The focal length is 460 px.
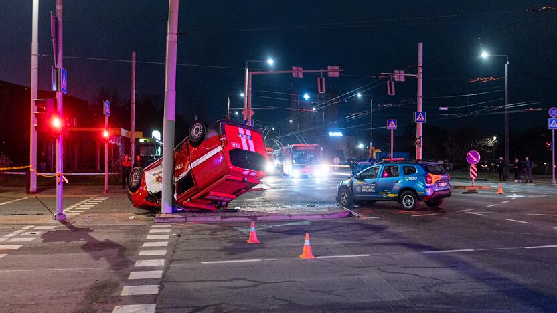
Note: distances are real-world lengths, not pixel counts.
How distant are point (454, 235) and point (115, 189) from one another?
760 inches

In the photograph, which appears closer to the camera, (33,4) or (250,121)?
(33,4)

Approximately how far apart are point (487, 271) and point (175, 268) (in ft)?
16.8

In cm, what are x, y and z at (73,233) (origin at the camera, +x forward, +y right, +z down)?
(1123, -504, 190)

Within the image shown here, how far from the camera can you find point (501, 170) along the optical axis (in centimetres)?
3391

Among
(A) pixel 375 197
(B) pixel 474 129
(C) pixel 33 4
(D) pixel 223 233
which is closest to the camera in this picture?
(D) pixel 223 233

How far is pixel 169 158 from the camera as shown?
45.6ft

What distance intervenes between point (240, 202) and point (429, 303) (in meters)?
13.7

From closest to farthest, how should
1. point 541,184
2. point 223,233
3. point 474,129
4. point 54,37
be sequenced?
point 223,233 < point 54,37 < point 541,184 < point 474,129

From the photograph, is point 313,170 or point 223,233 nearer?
point 223,233

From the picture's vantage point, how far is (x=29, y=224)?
12750 millimetres

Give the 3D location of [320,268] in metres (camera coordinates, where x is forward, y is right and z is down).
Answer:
(7.68, 0.70, 1.89)

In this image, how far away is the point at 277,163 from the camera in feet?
173

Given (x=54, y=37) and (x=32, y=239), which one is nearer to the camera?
(x=32, y=239)

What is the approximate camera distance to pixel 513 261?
8086mm

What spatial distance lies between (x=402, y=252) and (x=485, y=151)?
2391 inches

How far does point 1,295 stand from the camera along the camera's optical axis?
6.02 m

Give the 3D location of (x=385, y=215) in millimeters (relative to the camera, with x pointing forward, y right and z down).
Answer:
(15078, 3547, 1934)

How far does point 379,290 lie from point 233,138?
7.34 meters

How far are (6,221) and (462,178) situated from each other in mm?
35974

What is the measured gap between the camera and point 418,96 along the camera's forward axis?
27.7 metres

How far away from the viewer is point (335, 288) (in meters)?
6.44

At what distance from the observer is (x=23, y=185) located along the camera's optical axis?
26.9 m
